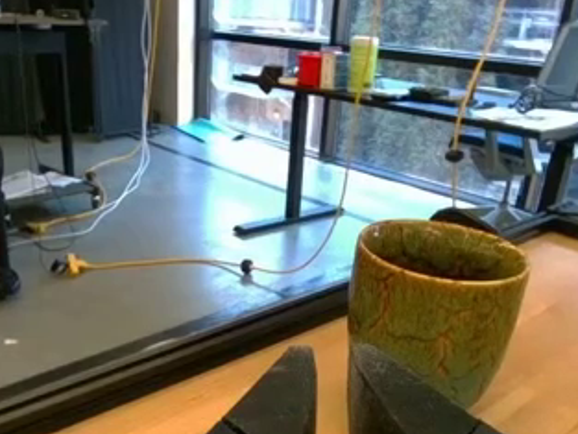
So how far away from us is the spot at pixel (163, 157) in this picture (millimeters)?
4810 mm.
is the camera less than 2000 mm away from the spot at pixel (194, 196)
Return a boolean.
False
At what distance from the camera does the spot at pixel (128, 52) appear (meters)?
4.747 m.
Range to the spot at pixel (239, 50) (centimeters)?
516.4 cm.
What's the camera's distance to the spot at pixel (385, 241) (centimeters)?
39.1 cm.
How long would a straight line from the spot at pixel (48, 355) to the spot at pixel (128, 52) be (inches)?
129.4 in.
